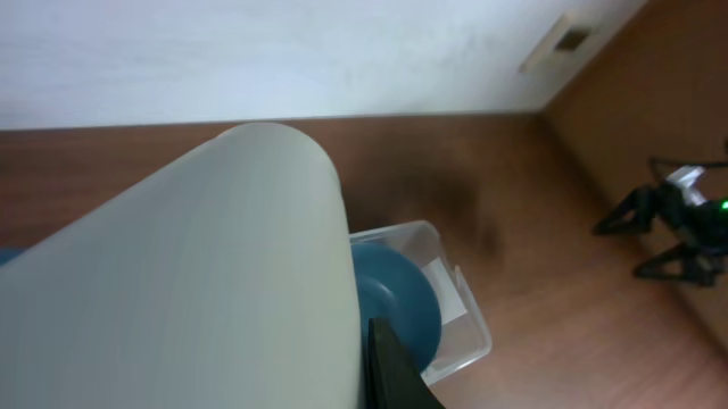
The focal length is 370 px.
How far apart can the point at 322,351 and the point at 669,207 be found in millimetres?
553

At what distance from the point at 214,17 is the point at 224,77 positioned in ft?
0.311

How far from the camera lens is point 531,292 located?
2.130ft

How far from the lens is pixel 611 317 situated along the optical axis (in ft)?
2.251

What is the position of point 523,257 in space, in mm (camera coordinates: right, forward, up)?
(297, 691, -98)

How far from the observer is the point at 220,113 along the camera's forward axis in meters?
0.598

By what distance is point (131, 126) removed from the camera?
549mm

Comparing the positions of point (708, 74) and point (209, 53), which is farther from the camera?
point (708, 74)

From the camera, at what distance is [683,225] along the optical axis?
438 mm

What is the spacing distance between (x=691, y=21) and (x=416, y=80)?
1.925 ft

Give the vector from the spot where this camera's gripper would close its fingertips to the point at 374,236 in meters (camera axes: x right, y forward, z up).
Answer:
(0.013, 0.378, -0.007)

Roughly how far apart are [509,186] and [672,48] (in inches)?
18.11

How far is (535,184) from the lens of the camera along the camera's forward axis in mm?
835

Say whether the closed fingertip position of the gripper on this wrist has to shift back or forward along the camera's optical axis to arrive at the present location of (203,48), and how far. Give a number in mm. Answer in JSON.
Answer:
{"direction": "forward", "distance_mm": 399}

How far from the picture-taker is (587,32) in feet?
2.671

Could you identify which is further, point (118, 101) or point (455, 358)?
point (118, 101)

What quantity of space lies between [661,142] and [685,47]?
19.8cm

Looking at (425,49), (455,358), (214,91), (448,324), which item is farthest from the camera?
(425,49)

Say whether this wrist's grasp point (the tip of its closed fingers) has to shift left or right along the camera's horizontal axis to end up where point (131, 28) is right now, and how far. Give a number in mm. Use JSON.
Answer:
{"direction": "left", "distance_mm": 280}

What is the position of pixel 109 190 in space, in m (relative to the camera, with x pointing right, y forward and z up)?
(-0.339, 0.484, 0.020)

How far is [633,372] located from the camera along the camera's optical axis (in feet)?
2.073

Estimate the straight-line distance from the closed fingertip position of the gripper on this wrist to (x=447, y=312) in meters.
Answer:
0.427

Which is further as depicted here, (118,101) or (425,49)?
(425,49)

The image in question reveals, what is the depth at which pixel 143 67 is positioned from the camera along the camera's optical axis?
0.485 meters

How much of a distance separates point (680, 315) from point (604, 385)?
0.324 meters

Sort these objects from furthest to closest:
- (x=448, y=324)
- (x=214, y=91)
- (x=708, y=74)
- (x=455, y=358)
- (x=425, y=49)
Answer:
1. (x=708, y=74)
2. (x=425, y=49)
3. (x=214, y=91)
4. (x=448, y=324)
5. (x=455, y=358)

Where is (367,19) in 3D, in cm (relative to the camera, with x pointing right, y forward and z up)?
(0.4, 56.1, 28.3)
